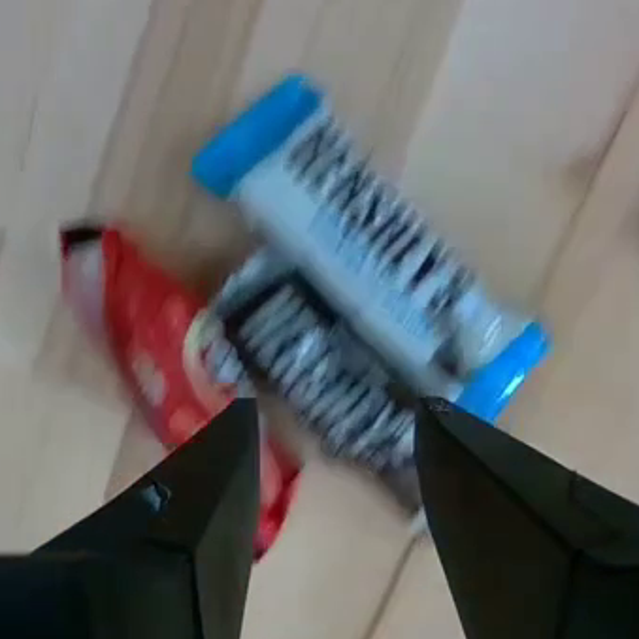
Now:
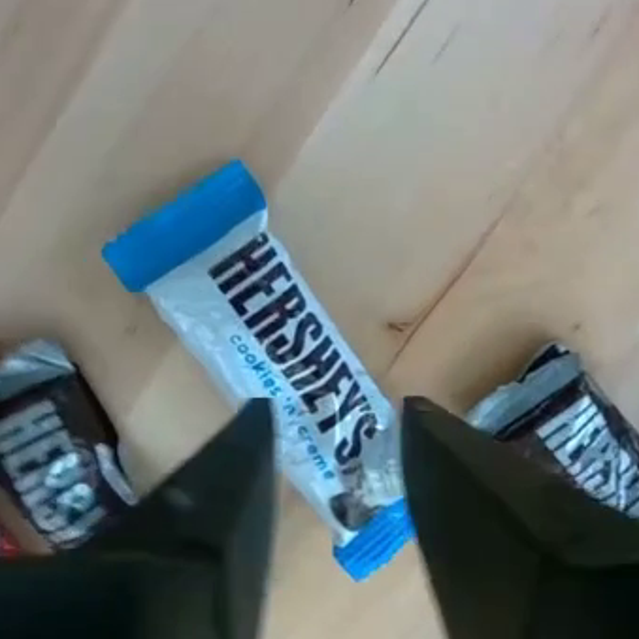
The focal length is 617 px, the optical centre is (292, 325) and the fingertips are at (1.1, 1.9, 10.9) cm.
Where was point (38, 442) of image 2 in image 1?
[284, 328]
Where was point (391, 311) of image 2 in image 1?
[572, 153]
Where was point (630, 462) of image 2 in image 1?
out of view
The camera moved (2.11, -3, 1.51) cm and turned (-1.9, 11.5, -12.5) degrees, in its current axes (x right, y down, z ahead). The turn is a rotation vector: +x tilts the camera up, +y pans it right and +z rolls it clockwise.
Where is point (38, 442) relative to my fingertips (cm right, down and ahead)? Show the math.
Match in image 1: (284, 328)
Lens distortion: small
Corrected for the turn = (284, 328) rotated by (1.9, -11.5, 12.5) degrees = (161, 292)
Disparity in y = 292 − 442 = -150 px
Pixels from centre = 292 − 325 = -33 px
Depth = (focal length × move down − pixels from centre × move ahead) / disparity = (617 × (-3) − (-33) × 1.51) / (-150) = (-1851 − (-49.83)) / (-150) = -1801.17 / (-150) = 12.0 cm
Right of the camera = (x − centre x) × depth / focal length = (38 − 292) × 12.0 / 617 = -4.9 cm
Down from the camera = (y − centre y) × depth / focal length = (442 − 325) × 12.0 / 617 = 2.3 cm
Offset = (right, down, depth) − fingertips = (-4.9, 2.3, 12.0) − (1.1, 1.9, 10.9) = (-6.0, 0.4, 1.1) cm
Would closing now pinch that exact spot? no
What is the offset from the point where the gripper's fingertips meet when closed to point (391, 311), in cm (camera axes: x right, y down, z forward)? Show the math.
Match in image 1: (572, 153)
Lens distortion: small
Corrected for the turn = (572, 153) rotated by (1.9, -11.5, 12.5) degrees = (466, 192)
Disparity in y = 192 − 311 = -119 px
Pixels from centre = 192 − 325 = -133 px
Depth = (focal length × move down − pixels from centre × move ahead) / disparity = (617 × (-3) − (-133) × 1.51) / (-119) = (-1851 − (-200.83)) / (-119) = -1650.17 / (-119) = 13.9 cm
Right of the camera = (x − centre x) × depth / focal length = (391 − 292) × 13.9 / 617 = 2.2 cm
Down from the camera = (y − centre y) × depth / focal length = (311 − 325) × 13.9 / 617 = -0.3 cm
Offset = (right, down, depth) − fingertips = (2.2, -0.3, 13.9) − (1.1, 1.9, 10.9) = (1.1, -2.2, 3.0) cm
Would closing now pinch that exact spot? no
